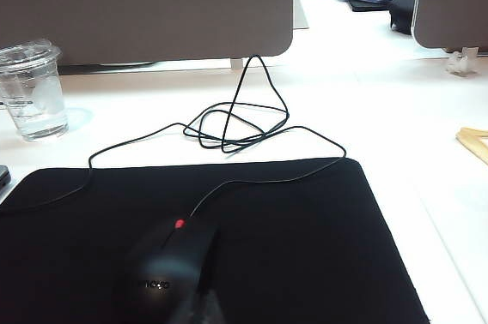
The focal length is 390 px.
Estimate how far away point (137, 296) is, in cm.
25.3
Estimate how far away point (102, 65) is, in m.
0.765
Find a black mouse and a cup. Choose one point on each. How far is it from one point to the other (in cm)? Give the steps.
Black mouse: pixel (161, 272), depth: about 25.9 cm
Cup: pixel (21, 71), depth: about 45.4 cm
Gap in the image plane: about 26.5 cm
Depth gap = 45.4 - 25.9 = 19.5 cm
Straight-line distance = sqrt(gap in the image plane^2 + depth gap^2) = sqrt(26.5^2 + 19.5^2) = 32.9 cm
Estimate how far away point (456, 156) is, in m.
0.415
